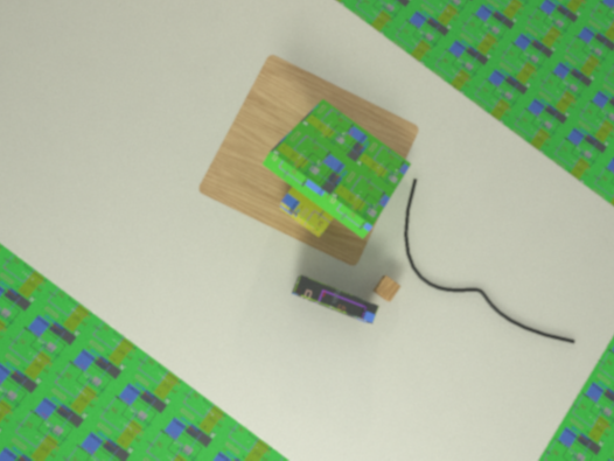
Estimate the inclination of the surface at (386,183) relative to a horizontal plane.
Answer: 41°.
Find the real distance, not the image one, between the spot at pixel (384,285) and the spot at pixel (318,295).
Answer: 114 millimetres.
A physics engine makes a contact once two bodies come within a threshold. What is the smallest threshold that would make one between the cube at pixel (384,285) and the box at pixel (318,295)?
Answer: 19 millimetres.
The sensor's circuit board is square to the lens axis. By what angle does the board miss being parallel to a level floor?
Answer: 7°.
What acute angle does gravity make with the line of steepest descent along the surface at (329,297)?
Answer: 90°.
